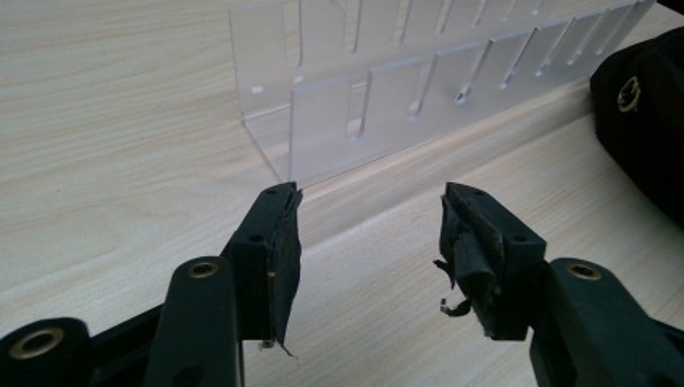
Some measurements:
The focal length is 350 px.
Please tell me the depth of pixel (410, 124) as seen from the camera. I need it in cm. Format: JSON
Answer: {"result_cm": 20.0}
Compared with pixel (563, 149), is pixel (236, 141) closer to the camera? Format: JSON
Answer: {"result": true}
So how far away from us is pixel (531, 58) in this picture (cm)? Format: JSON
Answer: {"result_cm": 21.7}
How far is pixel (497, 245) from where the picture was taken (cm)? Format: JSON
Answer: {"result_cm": 7.6}
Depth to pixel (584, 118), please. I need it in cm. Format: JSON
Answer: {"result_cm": 27.2}
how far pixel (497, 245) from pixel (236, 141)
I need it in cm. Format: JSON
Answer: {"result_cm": 17.0}
